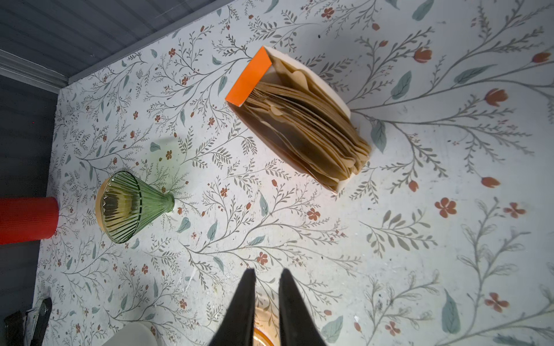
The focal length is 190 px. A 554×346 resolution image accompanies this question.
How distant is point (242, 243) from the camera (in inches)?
10.91

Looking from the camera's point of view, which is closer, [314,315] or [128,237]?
[314,315]

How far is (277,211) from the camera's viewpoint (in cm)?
26.0

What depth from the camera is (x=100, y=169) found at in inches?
17.89

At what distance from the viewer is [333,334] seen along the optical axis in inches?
8.53

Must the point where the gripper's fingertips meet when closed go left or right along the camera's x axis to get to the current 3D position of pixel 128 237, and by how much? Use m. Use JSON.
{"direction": "left", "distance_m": 0.186}

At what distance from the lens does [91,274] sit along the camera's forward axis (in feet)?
1.40

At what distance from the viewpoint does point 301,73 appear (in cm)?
15.5

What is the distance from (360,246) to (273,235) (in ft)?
0.34

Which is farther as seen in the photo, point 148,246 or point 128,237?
point 148,246

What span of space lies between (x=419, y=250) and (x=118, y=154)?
547mm

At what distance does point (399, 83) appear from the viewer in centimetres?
21.5

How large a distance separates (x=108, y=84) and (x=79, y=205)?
0.29 m

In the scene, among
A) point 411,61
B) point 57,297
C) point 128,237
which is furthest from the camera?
point 57,297

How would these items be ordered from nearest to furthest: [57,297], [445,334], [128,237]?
[445,334] < [128,237] < [57,297]

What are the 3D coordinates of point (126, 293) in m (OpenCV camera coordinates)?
(-0.269, 0.224, 0.370)

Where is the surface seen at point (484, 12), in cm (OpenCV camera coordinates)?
(21.2, -14.3, 19.0)

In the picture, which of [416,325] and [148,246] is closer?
[416,325]

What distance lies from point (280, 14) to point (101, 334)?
2.113ft

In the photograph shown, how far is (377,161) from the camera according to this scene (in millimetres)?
215

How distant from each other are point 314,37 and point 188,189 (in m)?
0.29

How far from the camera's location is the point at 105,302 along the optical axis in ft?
1.30

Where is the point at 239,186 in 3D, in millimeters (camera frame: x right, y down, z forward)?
(-42, 25, 289)

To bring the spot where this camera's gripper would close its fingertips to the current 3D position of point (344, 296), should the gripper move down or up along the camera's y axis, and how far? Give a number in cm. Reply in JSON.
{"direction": "down", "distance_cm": 8.3}

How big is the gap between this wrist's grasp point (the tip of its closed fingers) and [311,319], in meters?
0.04

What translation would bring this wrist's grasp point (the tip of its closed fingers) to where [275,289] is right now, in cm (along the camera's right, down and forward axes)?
(1.2, 9.5, 15.5)

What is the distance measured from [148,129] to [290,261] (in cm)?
35.8
